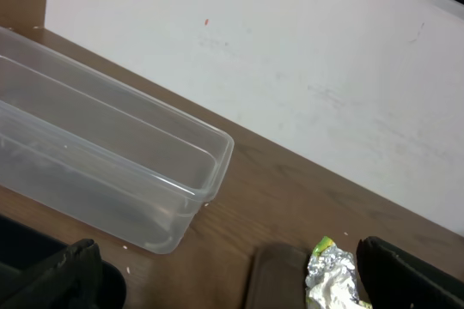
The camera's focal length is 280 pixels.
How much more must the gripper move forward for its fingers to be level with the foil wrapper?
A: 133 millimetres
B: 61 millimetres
A
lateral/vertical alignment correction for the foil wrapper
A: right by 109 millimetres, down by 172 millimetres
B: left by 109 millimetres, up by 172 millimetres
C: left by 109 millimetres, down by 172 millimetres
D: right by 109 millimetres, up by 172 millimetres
A
